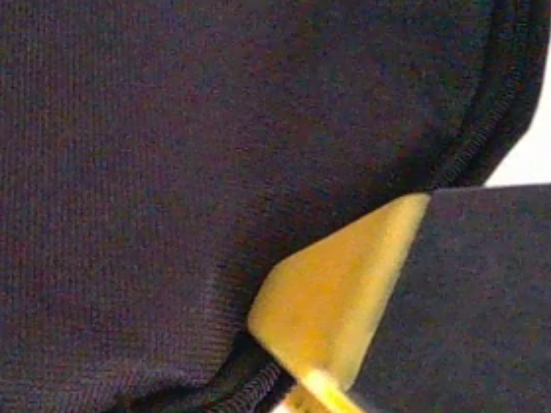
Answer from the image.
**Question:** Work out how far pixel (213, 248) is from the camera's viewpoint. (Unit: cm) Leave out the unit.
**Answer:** 20.6

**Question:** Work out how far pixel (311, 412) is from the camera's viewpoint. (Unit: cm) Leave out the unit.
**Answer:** 17.9

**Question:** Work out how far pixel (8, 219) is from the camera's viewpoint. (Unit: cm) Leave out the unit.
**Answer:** 17.4

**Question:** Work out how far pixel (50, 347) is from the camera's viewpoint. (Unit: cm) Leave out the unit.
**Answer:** 16.7

